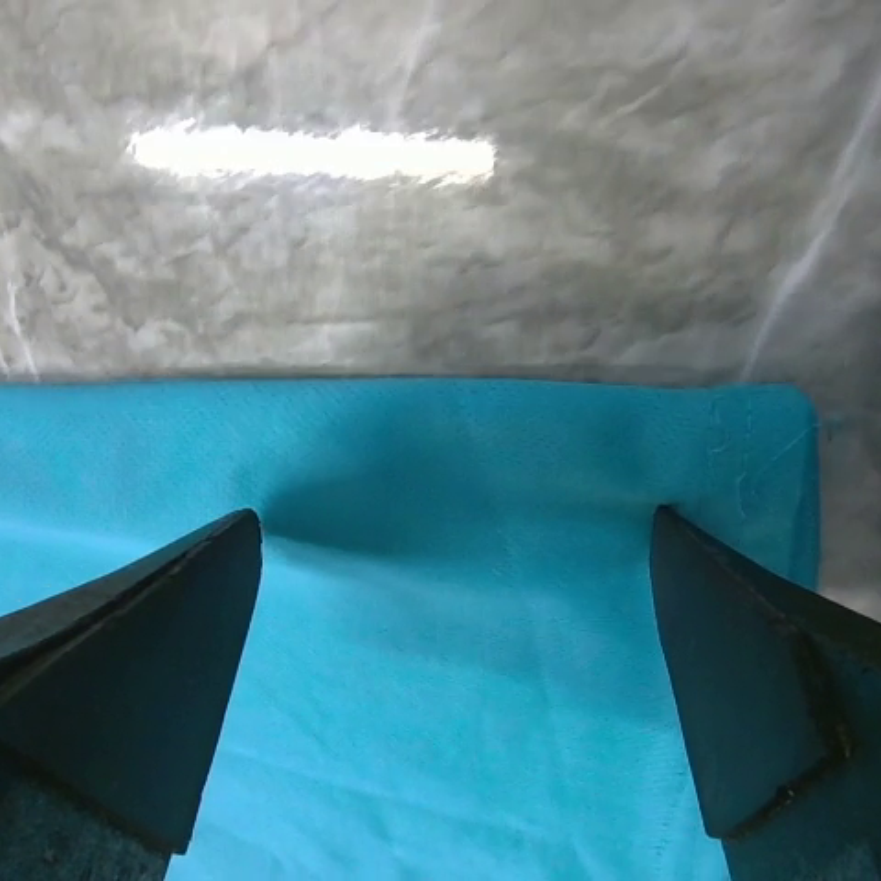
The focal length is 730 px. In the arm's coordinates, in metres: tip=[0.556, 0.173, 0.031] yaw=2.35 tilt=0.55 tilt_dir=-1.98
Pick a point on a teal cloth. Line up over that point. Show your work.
Teal cloth: pixel (452, 711)
Going straight down, the gripper lands at: (459, 511)
Error right in the image ~ -0.004 m
Error up in the image ~ -0.057 m
Image right, in the arm's axes = (cos(yaw), sin(yaw)) = (cos(2.35), sin(2.35)) = (-0.703, 0.711)
Image up, in the arm's axes = (-sin(yaw), cos(yaw)) = (-0.711, -0.703)
Move = error right * image right + error up * image up = -0.004 * (-0.703, 0.711) + (-0.057) * (-0.711, -0.703) = (0.043, 0.037) m
New position = tip + move = (0.556, 0.173) + (0.043, 0.037) = (0.599, 0.210) m
Length of the move = sqrt(0.043**2 + 0.037**2) = 0.057 m
Lined up already (within 0.02 m)? 0.057 >= 0.02, so no
